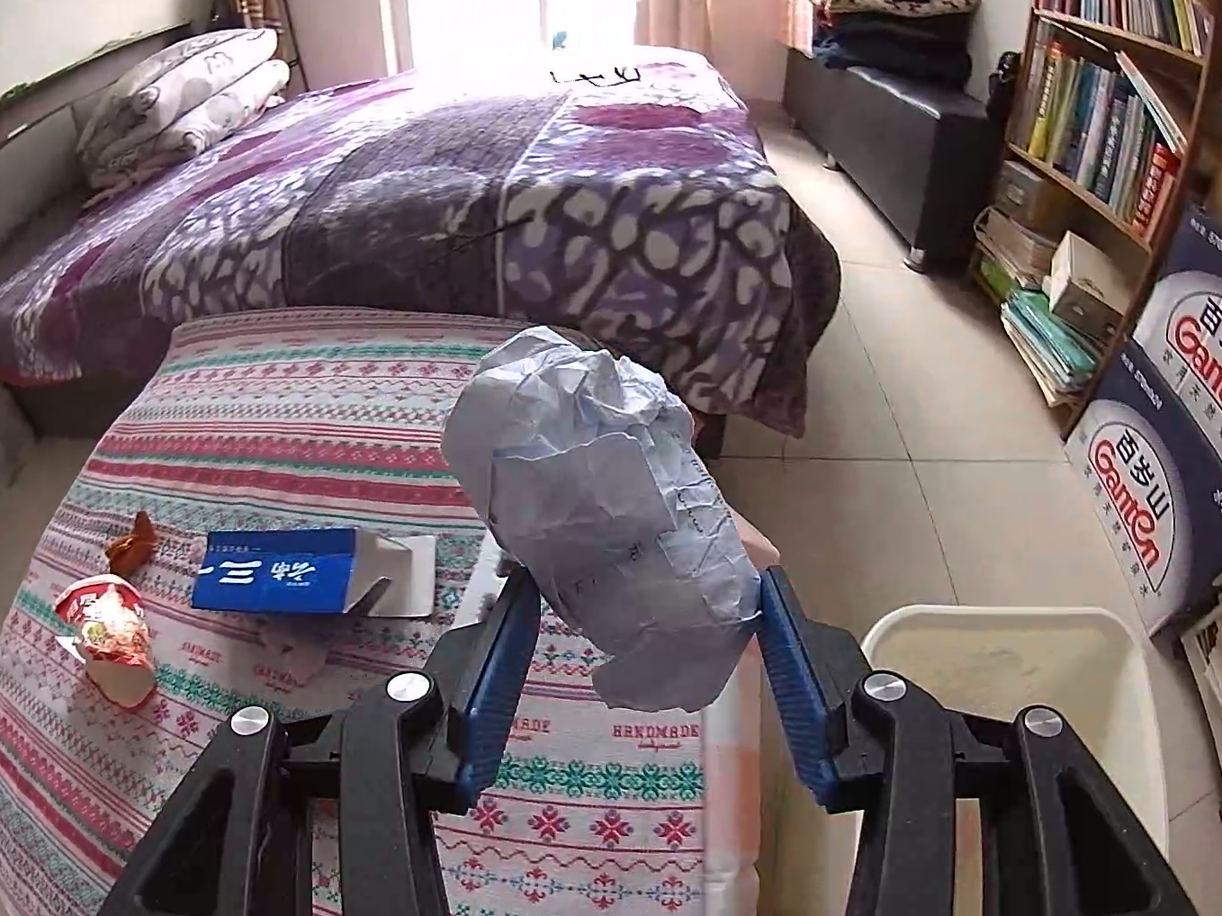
If the image were flipped top to bottom before planning, on which side, left or right, would the white bin at (992,664) appear?
A: right
B: left
A
To centre the white bin at (992,664) by trimming the frame, which side should I trim, right or left?
A: left
B: right
A
